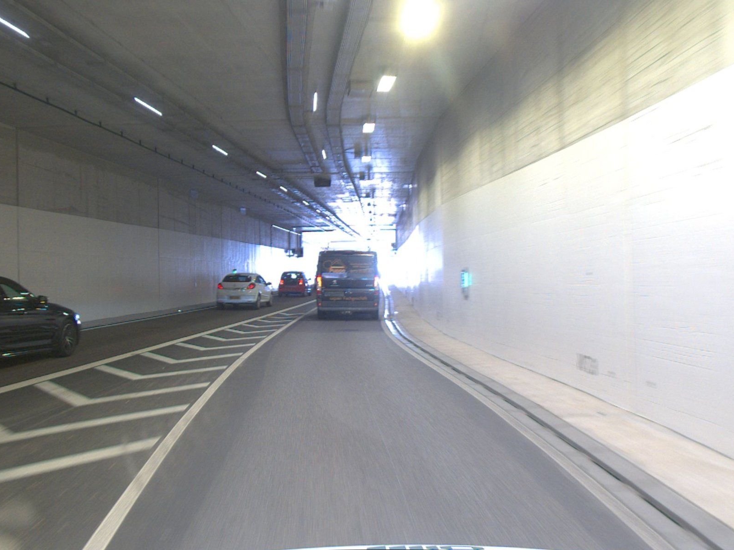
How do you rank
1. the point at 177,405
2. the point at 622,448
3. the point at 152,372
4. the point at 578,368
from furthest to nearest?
the point at 152,372, the point at 578,368, the point at 177,405, the point at 622,448

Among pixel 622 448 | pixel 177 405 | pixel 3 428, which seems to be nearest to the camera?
pixel 622 448

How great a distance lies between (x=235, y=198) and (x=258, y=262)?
10.8m

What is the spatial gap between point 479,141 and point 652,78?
7.00 metres

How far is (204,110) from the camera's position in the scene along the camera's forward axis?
1711 cm

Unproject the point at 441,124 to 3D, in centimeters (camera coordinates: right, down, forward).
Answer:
(183, -354, 1823)

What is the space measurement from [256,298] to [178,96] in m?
14.5

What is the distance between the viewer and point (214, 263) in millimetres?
36557

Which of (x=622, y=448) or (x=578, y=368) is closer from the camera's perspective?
(x=622, y=448)

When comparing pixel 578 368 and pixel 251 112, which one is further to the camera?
pixel 251 112

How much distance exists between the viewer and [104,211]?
78.4 ft

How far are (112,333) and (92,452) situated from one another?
43.6ft

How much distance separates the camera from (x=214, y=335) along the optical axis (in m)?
17.9

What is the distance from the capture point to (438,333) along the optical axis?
18.1 metres

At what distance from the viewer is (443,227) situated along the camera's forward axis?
1813 cm

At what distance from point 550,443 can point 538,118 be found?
18.8 ft

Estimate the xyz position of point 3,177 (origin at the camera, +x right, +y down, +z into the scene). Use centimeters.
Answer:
(-878, -225, 1813)

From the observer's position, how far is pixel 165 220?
1168 inches

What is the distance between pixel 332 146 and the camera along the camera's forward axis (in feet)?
70.9

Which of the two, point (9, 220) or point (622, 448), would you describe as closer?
point (622, 448)

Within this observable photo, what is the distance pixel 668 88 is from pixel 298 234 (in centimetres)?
6059

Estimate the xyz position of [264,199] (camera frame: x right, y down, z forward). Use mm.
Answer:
(-5180, -3664, 37678)

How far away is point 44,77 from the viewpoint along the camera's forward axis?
14.0m
